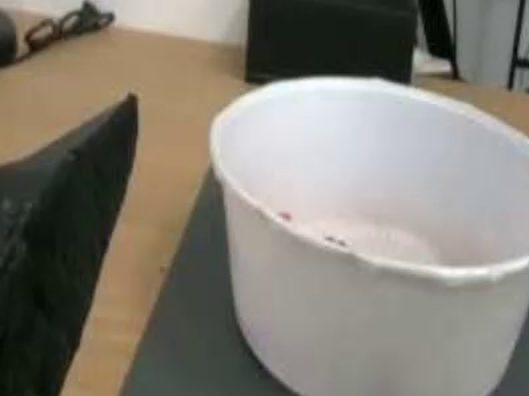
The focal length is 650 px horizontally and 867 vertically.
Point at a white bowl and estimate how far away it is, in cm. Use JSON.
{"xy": [396, 220], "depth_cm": 51.1}
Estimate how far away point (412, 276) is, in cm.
30.8
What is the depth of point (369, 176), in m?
0.509
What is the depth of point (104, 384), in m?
0.366
